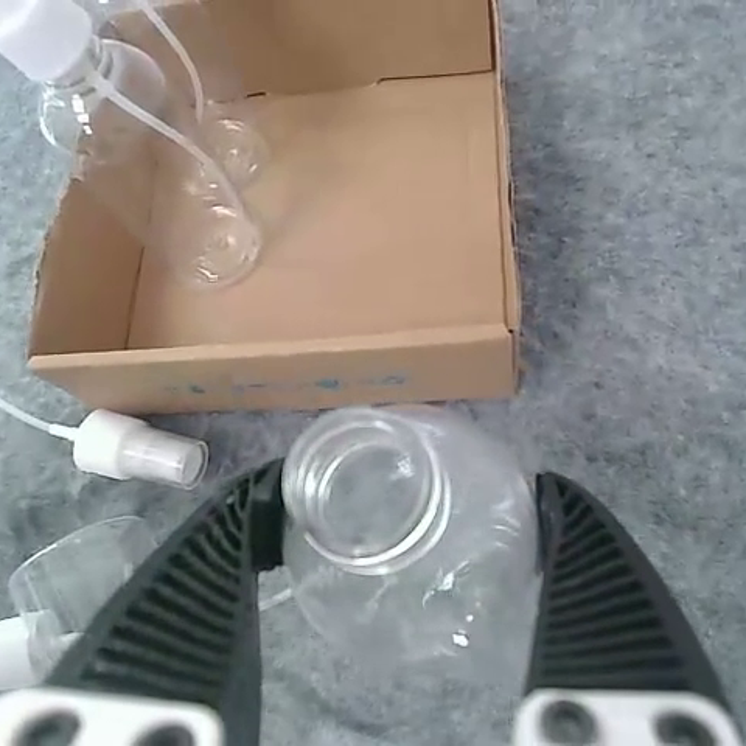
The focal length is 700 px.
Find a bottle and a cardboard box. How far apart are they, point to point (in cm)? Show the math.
Bottle: at (412, 543), depth ≈ 12.0 cm
Cardboard box: at (381, 294), depth ≈ 34.7 cm
Offset across the image ≈ 7.1 cm
Depth offset = 34.7 - 12.0 = 22.7 cm
Straight-line distance = √(offset across the image² + depth offset²) = √(7.1² + 22.7²) = 23.8 cm
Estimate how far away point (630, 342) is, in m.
0.32
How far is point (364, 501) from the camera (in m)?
0.12
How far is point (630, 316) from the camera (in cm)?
32.6
